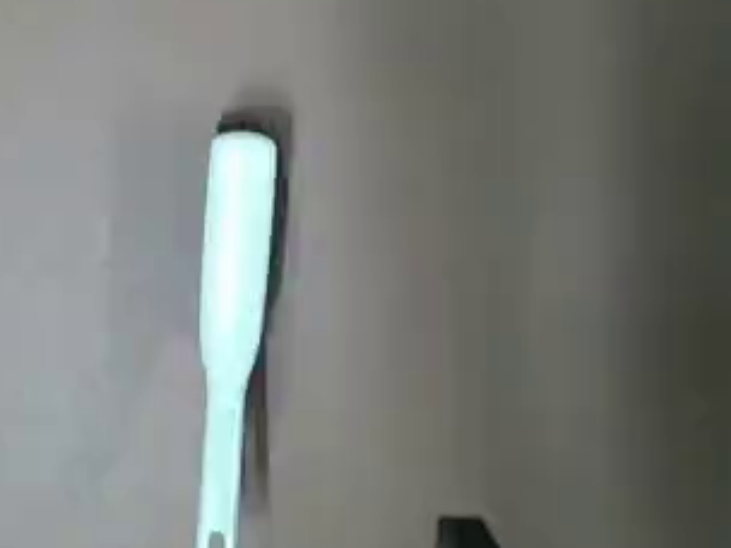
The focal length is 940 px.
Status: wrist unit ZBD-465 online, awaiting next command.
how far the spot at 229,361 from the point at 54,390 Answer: 13.2 cm
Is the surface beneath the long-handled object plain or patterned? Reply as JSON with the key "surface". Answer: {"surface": "plain"}
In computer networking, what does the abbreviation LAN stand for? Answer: Local area network
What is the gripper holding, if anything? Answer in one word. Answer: Nothing
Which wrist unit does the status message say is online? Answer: ZBD-465
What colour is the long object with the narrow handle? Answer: Pale mint or white
